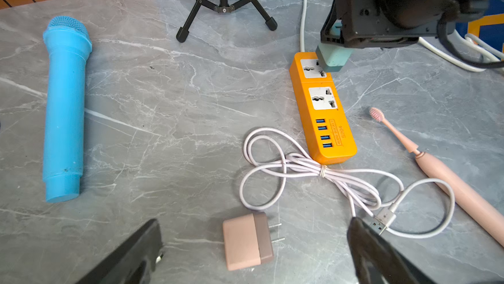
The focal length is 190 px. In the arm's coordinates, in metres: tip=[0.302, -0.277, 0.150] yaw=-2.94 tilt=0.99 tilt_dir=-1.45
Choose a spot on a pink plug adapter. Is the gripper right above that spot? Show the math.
Pink plug adapter: pixel (245, 245)
Where the gripper would land: (242, 232)
Gap right in the picture ≈ 0.003 m
Gap up in the picture ≈ -0.010 m
Picture right, in the arm's axes = (cos(yaw), sin(yaw)) = (cos(-2.94), sin(-2.94)) = (-0.980, -0.200)
Picture up, in the arm's axes = (-sin(yaw), cos(yaw)) = (0.200, -0.980)
Move = gap right * picture right + gap up * picture up = 0.003 * (-0.980, -0.200) + (-0.010) * (0.200, -0.980) = (-0.005, 0.009) m
Target = tip + move = (0.302, -0.277) + (-0.005, 0.009) = (0.297, -0.268) m
Distance to move = sqrt((-0.005)^2 + 0.009^2) = 0.010 m
Lined up (within 0.02 m)? 0.010 < 0.02, so yes
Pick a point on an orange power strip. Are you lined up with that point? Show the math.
Orange power strip: pixel (322, 129)
Where the gripper would land: (242, 232)
Gap right in the picture ≈ 0.099 m
Gap up in the picture ≈ 0.107 m
Picture right, in the arm's axes = (cos(yaw), sin(yaw)) = (cos(-2.94), sin(-2.94)) = (-0.980, -0.200)
Picture up, in the arm's axes = (-sin(yaw), cos(yaw)) = (0.200, -0.980)
Move = gap right * picture right + gap up * picture up = 0.099 * (-0.980, -0.200) + 0.107 * (0.200, -0.980) = (-0.076, -0.125) m
Target = tip + move = (0.302, -0.277) + (-0.076, -0.125) = (0.226, -0.402) m
Distance to move = sqrt((-0.076)^2 + (-0.125)^2) = 0.146 m
Lined up (within 0.02 m)? 0.146 >= 0.02, so no
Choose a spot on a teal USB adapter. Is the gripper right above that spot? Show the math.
Teal USB adapter: pixel (333, 56)
Where the gripper would land: (242, 232)
Gap right in the picture ≈ 0.105 m
Gap up in the picture ≈ 0.180 m
Picture right, in the arm's axes = (cos(yaw), sin(yaw)) = (cos(-2.94), sin(-2.94)) = (-0.980, -0.200)
Picture up, in the arm's axes = (-sin(yaw), cos(yaw)) = (0.200, -0.980)
Move = gap right * picture right + gap up * picture up = 0.105 * (-0.980, -0.200) + 0.180 * (0.200, -0.980) = (-0.067, -0.197) m
Target = tip + move = (0.302, -0.277) + (-0.067, -0.197) = (0.235, -0.474) m
Distance to move = sqrt((-0.067)^2 + (-0.197)^2) = 0.208 m
Lined up (within 0.02 m)? 0.208 >= 0.02, so no
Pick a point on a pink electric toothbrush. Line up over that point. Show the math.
Pink electric toothbrush: pixel (462, 194)
Where the gripper would land: (242, 232)
Gap right in the picture ≈ 0.272 m
Gap up in the picture ≈ 0.037 m
Picture right, in the arm's axes = (cos(yaw), sin(yaw)) = (cos(-2.94), sin(-2.94)) = (-0.980, -0.200)
Picture up, in the arm's axes = (-sin(yaw), cos(yaw)) = (0.200, -0.980)
Move = gap right * picture right + gap up * picture up = 0.272 * (-0.980, -0.200) + 0.037 * (0.200, -0.980) = (-0.259, -0.091) m
Target = tip + move = (0.302, -0.277) + (-0.259, -0.091) = (0.043, -0.368) m
Distance to move = sqrt((-0.259)^2 + (-0.091)^2) = 0.275 m
Already lined up (within 0.02 m)? 0.275 >= 0.02, so no
